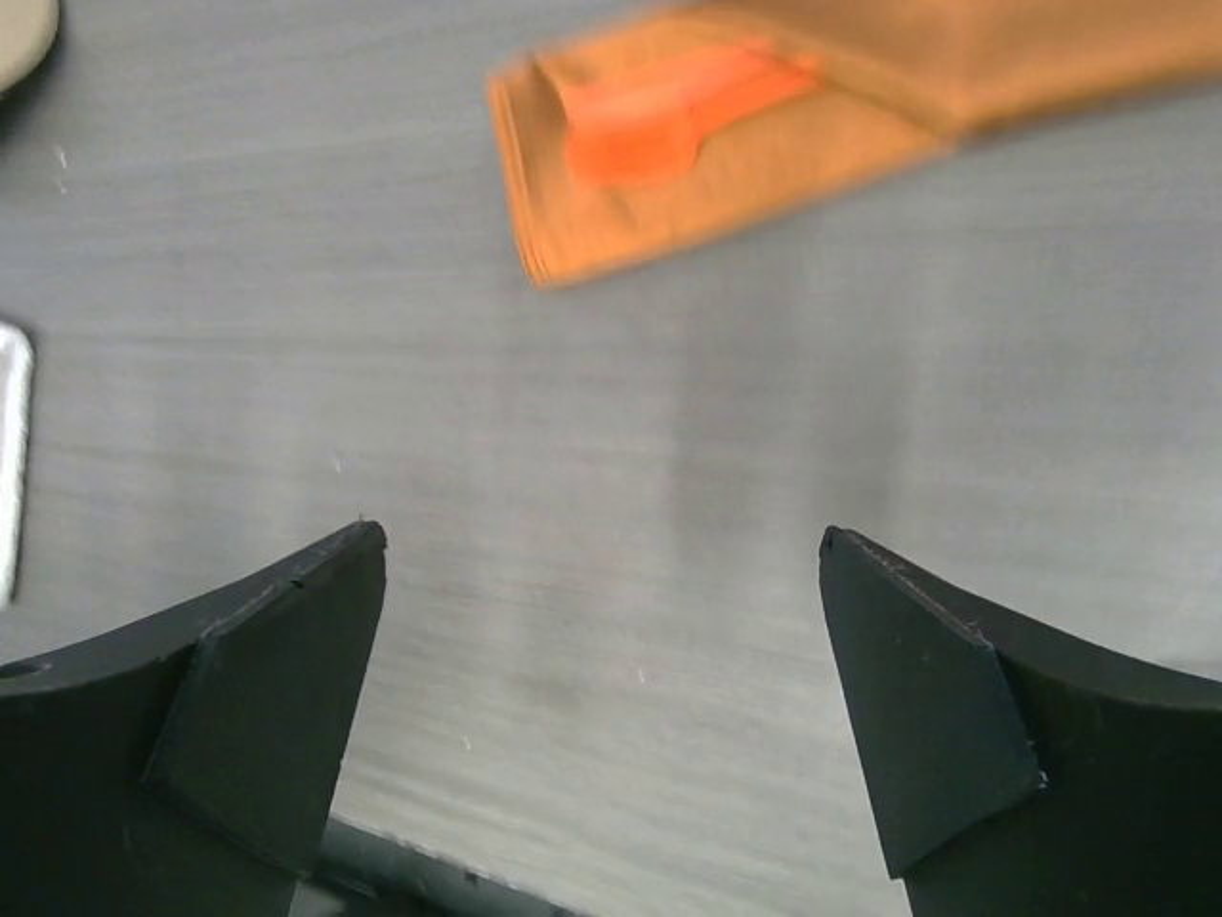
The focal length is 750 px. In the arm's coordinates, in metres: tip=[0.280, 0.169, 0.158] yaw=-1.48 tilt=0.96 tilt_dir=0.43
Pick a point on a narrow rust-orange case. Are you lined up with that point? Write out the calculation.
Narrow rust-orange case: pixel (764, 134)
Where the gripper would land, going straight down: (767, 512)
Error right in the picture ≈ 0.003 m
Error up in the picture ≈ 0.132 m
Picture right, in the arm's axes = (cos(yaw), sin(yaw)) = (cos(-1.48), sin(-1.48)) = (0.091, -0.996)
Picture up, in the arm's axes = (-sin(yaw), cos(yaw)) = (0.996, 0.091)
Move = error right * picture right + error up * picture up = 0.003 * (0.091, -0.996) + 0.132 * (0.996, 0.091) = (0.132, 0.009) m
New position = tip + move = (0.280, 0.169) + (0.132, 0.009) = (0.412, 0.178) m
Distance to move = sqrt(0.132^2 + 0.009^2) = 0.132 m
Lined up (within 0.02 m)? 0.132 >= 0.02, so no
